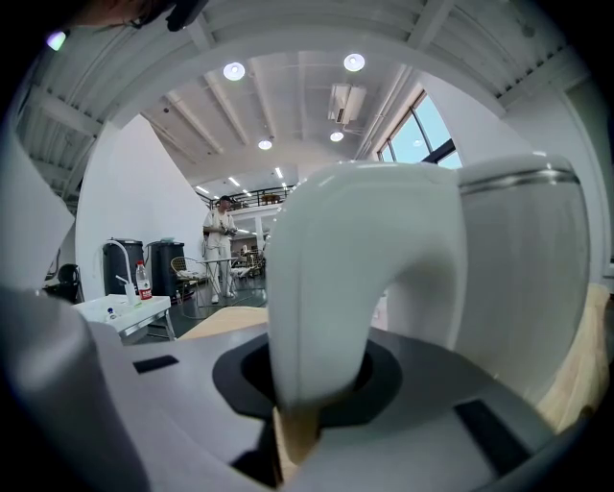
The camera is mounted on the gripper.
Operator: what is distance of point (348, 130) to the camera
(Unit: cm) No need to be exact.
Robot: Roughly 469 centimetres from the viewpoint.
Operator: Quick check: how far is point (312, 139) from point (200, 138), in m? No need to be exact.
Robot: Roughly 5.00 metres in a straight line.
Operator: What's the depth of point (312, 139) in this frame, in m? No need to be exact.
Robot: Estimated at 5.82 metres.
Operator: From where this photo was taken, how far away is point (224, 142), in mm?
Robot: The camera is 5344 millimetres from point (224, 142).
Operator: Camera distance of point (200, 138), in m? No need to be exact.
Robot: The depth is 4.56 metres.
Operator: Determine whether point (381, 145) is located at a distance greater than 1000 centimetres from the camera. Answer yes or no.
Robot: No.
